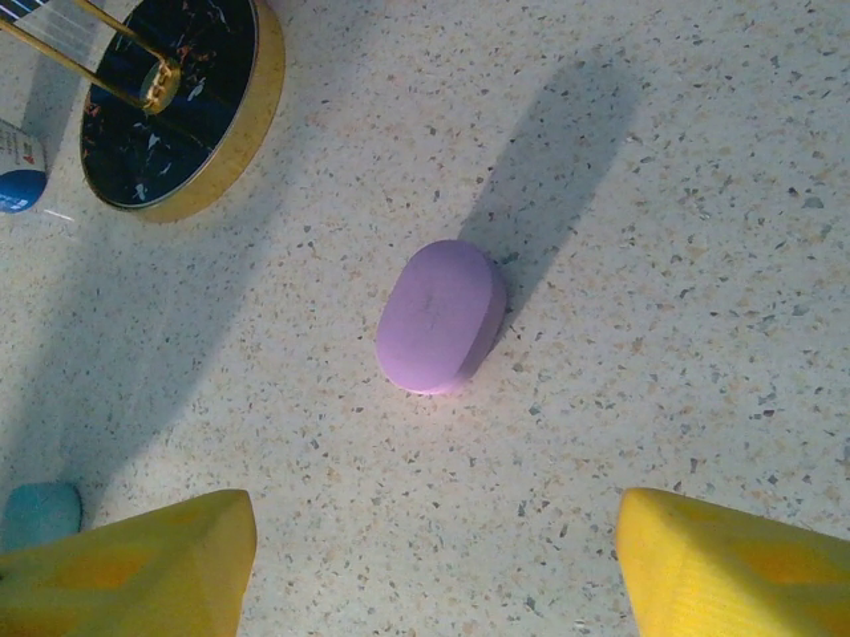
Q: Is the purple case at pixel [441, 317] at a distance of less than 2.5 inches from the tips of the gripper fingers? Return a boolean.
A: False
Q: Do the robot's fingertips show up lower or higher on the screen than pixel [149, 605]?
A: Higher
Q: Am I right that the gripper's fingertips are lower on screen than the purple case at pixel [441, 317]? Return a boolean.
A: True
